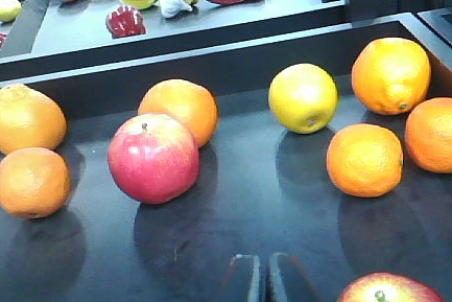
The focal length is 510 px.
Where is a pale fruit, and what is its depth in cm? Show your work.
Position in the image: (302, 91)
Edge pixels: (278, 72), (328, 122)
Apparent size = √((328 - 278)² + (122 - 72)²) = 71 px
Actual size ≈ 8.5 cm
Distance from the camera = focal length · actual size / apparent size = 510 · 8.5 / 71 = 61.1 cm
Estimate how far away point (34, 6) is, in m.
1.302
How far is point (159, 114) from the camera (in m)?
0.563
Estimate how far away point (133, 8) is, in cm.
101.8
